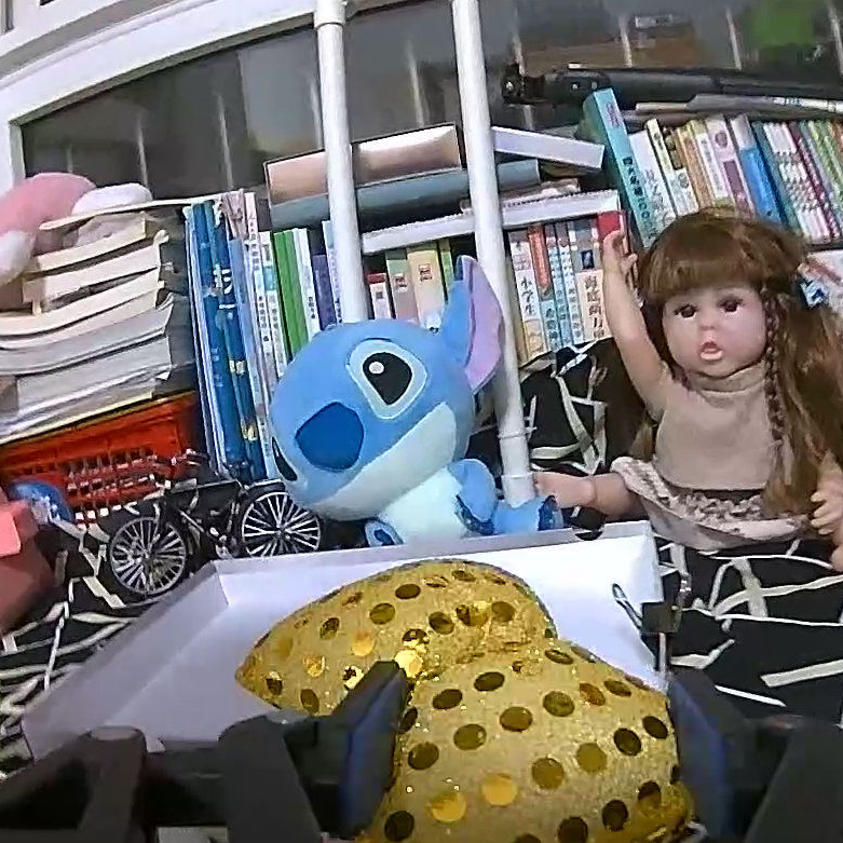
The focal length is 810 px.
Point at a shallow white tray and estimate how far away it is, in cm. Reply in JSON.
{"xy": [164, 679], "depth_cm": 43.3}
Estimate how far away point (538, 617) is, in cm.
19.4
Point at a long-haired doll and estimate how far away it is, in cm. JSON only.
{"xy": [746, 382], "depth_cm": 50.1}
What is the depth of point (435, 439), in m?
0.51
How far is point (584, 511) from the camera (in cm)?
57.1
